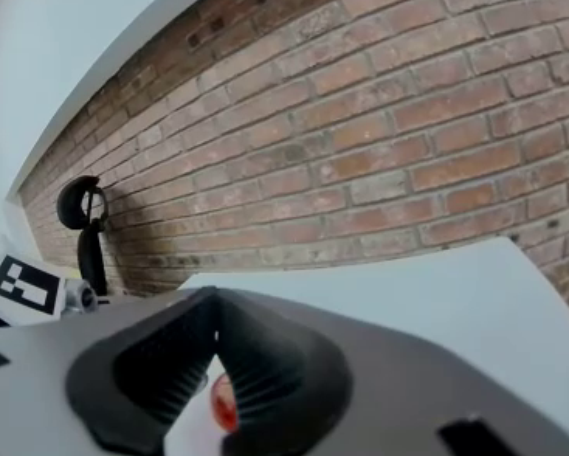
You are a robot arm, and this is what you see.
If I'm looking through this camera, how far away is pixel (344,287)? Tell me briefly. It's 0.478 metres away.
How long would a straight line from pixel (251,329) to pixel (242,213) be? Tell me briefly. Just about 0.492 metres.
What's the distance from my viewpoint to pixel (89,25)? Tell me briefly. Depth: 0.317 metres.
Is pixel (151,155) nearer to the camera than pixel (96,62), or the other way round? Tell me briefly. Pixel (96,62) is nearer the lens.
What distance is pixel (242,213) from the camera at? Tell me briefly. It's about 0.570 metres away.
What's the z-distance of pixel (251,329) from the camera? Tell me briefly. Approximately 0.092 metres.
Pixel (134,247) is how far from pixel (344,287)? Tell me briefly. It comes to 0.741 metres.
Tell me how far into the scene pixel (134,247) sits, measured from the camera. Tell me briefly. 0.779 metres, roughly.
